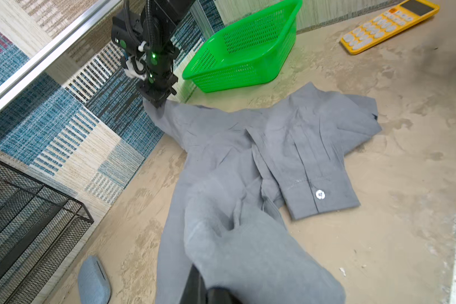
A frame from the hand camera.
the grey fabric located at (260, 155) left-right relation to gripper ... right
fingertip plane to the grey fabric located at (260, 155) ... 249 millimeters
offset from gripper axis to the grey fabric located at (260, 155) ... right: 106 millimeters / down: 53 millimeters
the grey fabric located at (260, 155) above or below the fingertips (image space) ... above
